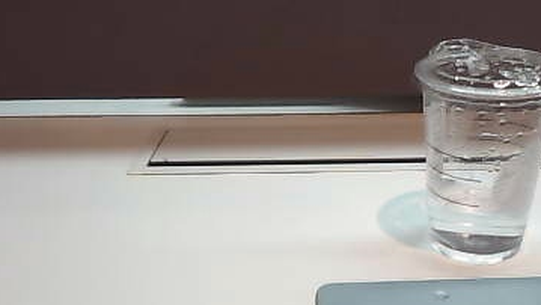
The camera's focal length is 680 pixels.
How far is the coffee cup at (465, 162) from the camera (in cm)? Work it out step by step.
Physical size ≈ 14.0 cm
Endpoints: (438, 251), (502, 46)
Size in pixels = √((502 - 438)² + (251 - 46)²) = 215 px
Distance from the camera = focal length · physical size / size in pixels = 680 · 14.0 / 215 = 44.3 cm
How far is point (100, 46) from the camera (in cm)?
68.3
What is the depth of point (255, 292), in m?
0.426
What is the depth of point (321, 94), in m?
0.716
